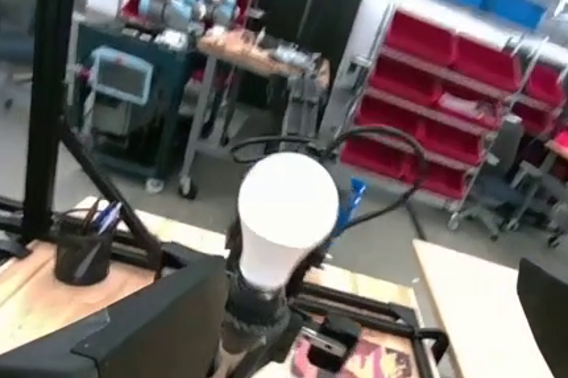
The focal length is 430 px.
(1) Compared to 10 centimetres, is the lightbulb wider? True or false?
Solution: False
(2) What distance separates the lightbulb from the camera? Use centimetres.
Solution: 24.3 centimetres
